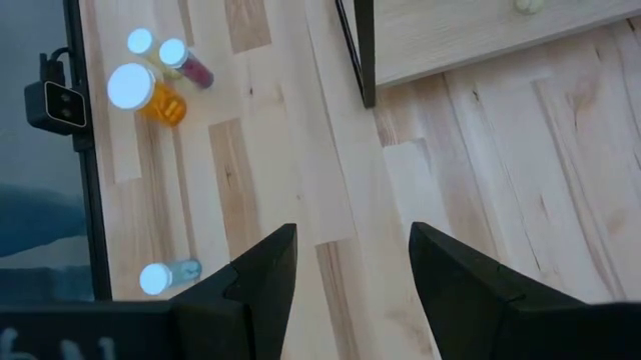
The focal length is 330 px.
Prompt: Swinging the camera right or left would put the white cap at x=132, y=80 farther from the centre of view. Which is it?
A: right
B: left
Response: A

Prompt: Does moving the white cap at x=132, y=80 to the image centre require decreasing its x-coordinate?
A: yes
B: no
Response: B

